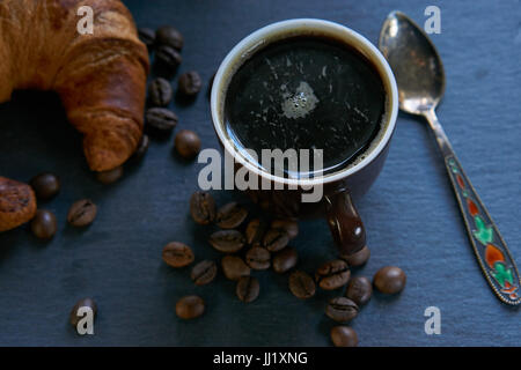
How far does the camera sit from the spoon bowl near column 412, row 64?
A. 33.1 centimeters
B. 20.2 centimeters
A
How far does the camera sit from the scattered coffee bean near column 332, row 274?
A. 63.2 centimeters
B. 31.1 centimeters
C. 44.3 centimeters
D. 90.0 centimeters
B
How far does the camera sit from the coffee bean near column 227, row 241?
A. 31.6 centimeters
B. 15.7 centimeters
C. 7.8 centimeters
A
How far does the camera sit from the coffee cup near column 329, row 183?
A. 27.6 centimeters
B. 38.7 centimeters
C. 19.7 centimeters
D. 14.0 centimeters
A
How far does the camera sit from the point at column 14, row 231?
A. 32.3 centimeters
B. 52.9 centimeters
A
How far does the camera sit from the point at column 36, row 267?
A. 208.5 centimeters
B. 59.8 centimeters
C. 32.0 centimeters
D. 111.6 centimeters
C
